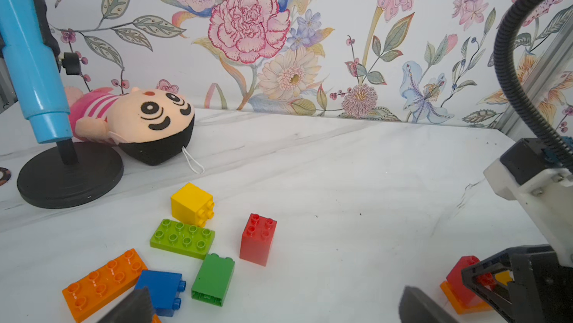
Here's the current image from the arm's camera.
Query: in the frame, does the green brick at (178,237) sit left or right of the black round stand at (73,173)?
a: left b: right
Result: b
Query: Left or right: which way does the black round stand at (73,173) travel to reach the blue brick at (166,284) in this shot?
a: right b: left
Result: a
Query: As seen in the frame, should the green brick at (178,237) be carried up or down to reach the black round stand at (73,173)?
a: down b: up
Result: b
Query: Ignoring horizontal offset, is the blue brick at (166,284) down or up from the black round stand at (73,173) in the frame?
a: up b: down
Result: b
